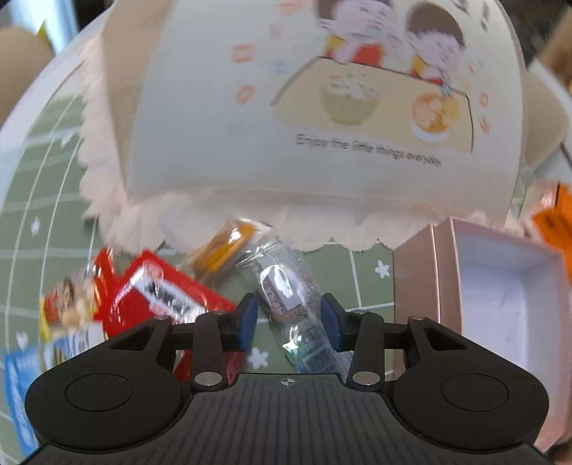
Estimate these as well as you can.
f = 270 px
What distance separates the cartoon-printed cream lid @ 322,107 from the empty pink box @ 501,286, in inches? 9.7 in
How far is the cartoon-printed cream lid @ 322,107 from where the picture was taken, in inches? 6.0 in
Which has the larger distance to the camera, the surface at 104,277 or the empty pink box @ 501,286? The empty pink box @ 501,286
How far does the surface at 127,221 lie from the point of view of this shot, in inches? 6.8 in
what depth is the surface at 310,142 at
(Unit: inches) 6.5 in
